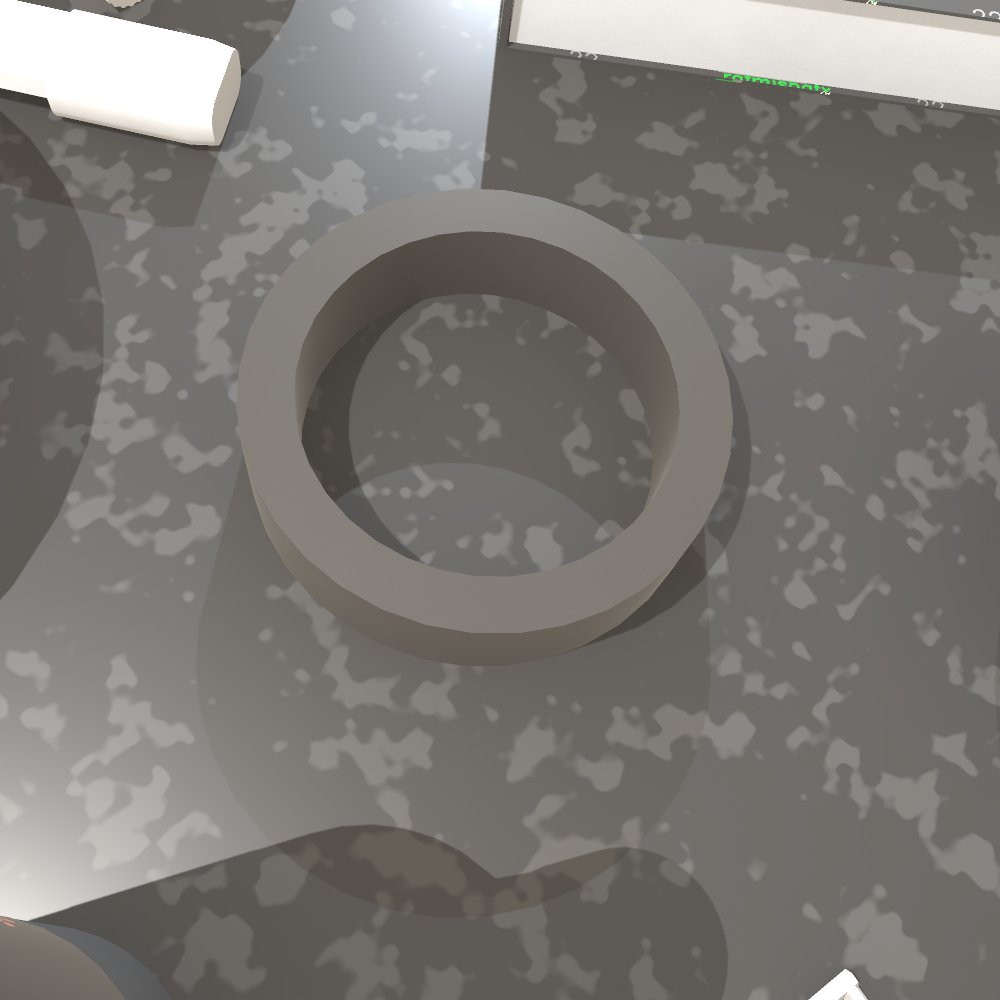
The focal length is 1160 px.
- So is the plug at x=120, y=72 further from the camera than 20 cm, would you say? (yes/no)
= yes
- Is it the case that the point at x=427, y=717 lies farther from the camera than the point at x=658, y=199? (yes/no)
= no
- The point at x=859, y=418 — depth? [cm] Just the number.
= 26
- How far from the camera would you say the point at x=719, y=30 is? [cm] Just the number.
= 28
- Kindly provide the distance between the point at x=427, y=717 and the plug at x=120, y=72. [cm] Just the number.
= 16
